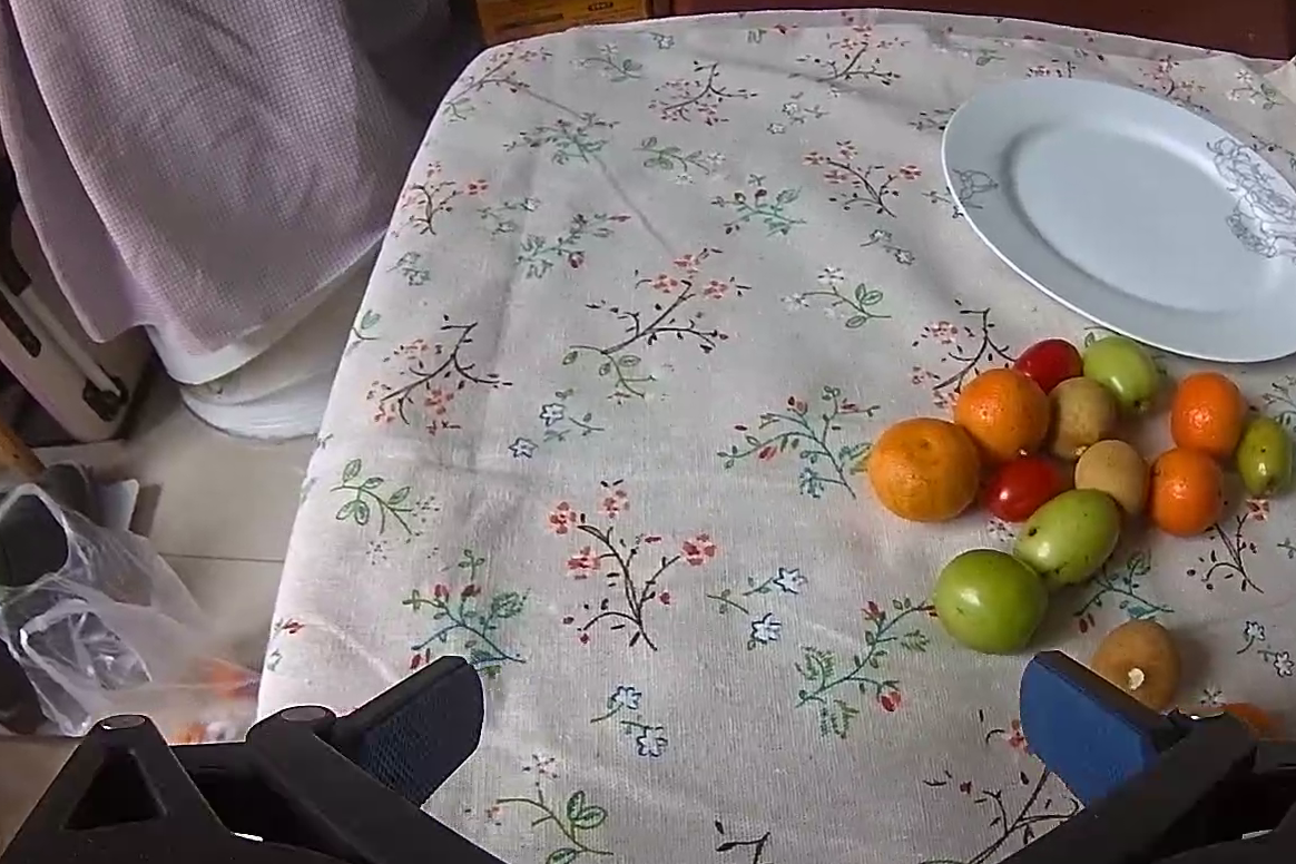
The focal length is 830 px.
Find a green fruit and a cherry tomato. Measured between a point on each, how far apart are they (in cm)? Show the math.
Green fruit: at (989, 600), depth ≈ 22.2 cm
Cherry tomato: at (1020, 484), depth ≈ 25.4 cm
Offset in the image plane ≈ 3.7 cm
Depth offset = 25.4 − 22.2 = 3.2 cm
Distance = √(offset in the image plane² + depth offset²) = √(3.7² + 3.2²) = 4.9 cm
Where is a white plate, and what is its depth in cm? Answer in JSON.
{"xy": [1113, 198], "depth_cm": 35.9}
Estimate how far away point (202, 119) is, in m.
0.444
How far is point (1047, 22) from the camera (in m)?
0.439
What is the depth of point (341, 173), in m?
0.523
